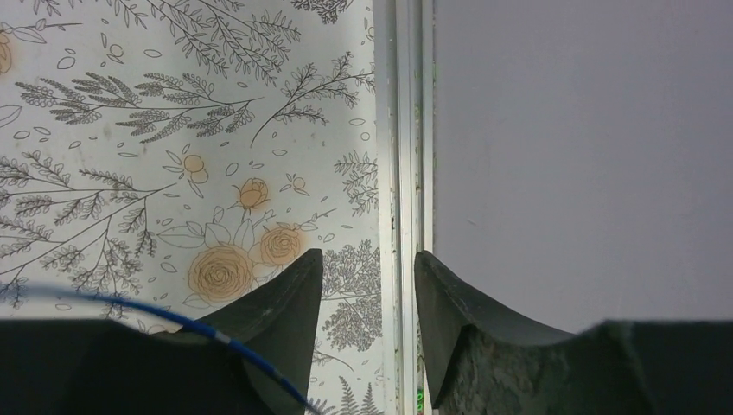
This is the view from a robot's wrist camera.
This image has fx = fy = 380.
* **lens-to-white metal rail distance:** 0.25 m
